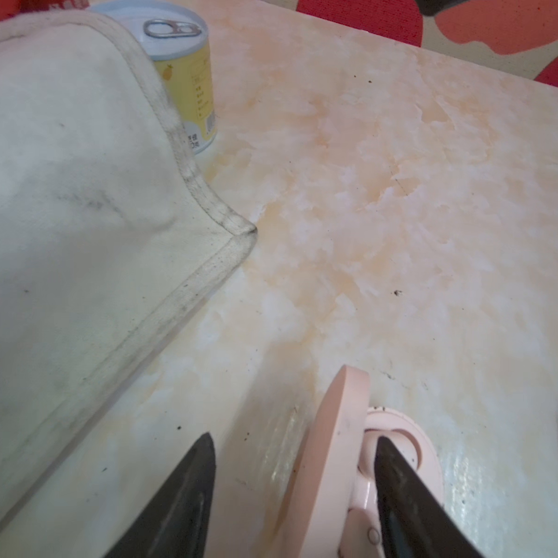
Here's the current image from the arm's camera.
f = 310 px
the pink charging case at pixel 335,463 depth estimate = 8.1 cm
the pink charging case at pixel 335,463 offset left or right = right 1.1 cm
